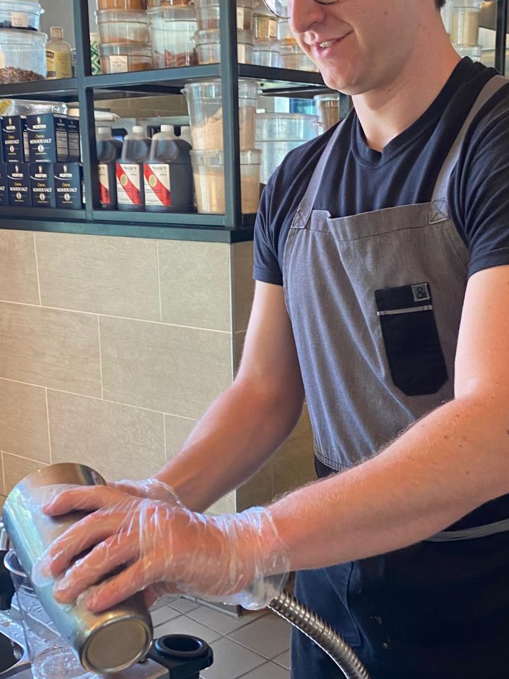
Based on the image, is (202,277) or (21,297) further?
(21,297)

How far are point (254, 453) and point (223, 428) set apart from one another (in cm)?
6

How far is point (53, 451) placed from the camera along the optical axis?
3346 millimetres

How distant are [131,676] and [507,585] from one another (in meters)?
0.56

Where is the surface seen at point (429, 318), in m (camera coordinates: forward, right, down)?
(1.11, 0.22, -0.03)

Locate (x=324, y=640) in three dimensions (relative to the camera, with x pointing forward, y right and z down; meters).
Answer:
(0.83, 0.07, 0.28)

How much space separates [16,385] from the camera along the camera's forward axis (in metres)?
3.42

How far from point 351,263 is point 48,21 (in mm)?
3145

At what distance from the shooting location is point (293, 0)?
3.52 feet

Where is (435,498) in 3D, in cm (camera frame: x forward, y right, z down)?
(83, 17, 15)

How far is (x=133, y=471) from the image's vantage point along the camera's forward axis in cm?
306

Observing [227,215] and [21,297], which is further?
[21,297]

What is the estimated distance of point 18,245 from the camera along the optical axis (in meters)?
3.28

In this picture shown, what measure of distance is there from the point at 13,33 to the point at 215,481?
2.48m

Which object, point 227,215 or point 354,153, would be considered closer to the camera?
point 354,153

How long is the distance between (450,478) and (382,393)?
34cm

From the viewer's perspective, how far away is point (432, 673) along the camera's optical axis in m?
1.19

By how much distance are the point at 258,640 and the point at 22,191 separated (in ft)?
5.77

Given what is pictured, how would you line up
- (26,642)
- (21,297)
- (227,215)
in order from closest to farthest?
(26,642), (227,215), (21,297)

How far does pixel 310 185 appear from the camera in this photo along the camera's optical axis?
129cm

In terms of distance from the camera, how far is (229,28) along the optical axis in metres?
2.61

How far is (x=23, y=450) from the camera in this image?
3.44 m

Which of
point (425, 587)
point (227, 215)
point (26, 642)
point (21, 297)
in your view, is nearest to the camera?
point (26, 642)
